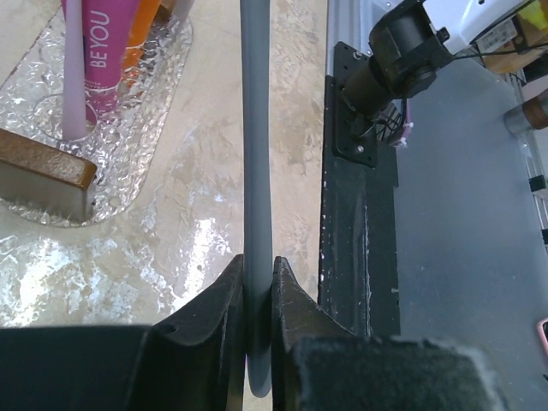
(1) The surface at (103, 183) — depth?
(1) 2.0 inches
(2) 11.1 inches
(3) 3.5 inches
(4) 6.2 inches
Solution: 2
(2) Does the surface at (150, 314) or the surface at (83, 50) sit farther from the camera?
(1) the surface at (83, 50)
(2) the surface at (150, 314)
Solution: 2
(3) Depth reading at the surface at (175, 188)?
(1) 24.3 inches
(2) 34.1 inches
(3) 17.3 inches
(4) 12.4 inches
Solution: 4
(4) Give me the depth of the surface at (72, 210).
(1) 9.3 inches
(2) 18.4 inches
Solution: 1
